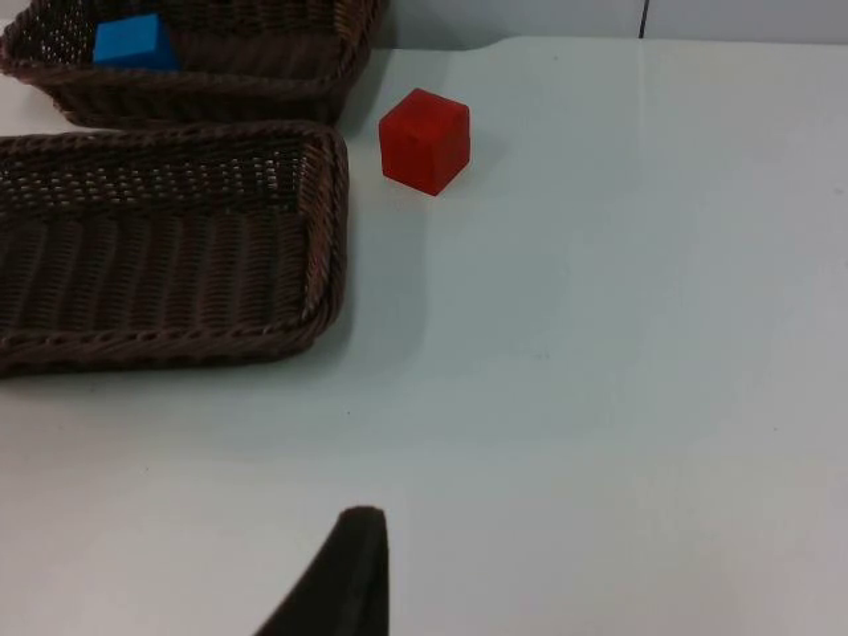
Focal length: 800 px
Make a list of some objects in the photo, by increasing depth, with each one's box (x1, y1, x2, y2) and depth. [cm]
1. dark brown wicker basket: [0, 122, 348, 374], 55.1 cm
2. red cube: [379, 89, 470, 196], 55.9 cm
3. blue cube: [93, 13, 179, 70], 62.2 cm
4. dark brown wicker basket: [0, 0, 387, 129], 69.5 cm

